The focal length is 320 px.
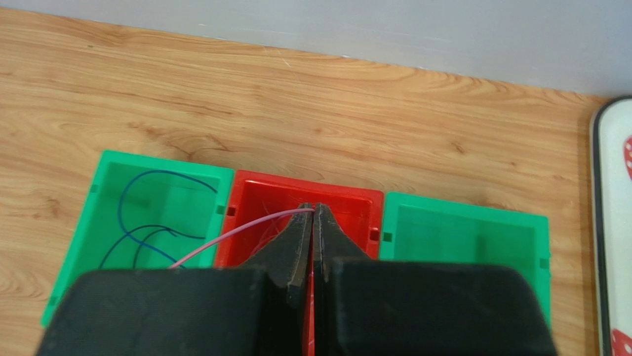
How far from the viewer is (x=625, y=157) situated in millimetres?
316

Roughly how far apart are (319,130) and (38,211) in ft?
1.05

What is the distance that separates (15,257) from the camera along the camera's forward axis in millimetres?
333

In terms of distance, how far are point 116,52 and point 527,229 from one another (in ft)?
1.57

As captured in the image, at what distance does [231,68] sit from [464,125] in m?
0.27

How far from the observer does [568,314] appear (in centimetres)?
28.5

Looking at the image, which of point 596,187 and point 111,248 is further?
point 596,187

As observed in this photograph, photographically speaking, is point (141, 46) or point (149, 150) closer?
point (149, 150)

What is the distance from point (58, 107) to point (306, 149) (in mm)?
308

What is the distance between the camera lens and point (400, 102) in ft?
1.16

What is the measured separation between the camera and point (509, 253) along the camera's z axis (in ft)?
0.84

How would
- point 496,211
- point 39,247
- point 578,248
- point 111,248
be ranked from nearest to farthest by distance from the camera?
point 496,211 → point 111,248 → point 578,248 → point 39,247

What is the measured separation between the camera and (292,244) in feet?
0.31

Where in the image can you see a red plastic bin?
(349,212)

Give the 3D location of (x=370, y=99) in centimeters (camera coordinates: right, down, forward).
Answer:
(6.5, -8.6, 35.6)

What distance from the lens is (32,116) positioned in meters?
0.38

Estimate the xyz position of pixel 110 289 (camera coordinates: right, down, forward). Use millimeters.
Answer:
(-21, 12, 33)

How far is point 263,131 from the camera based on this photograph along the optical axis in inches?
13.93
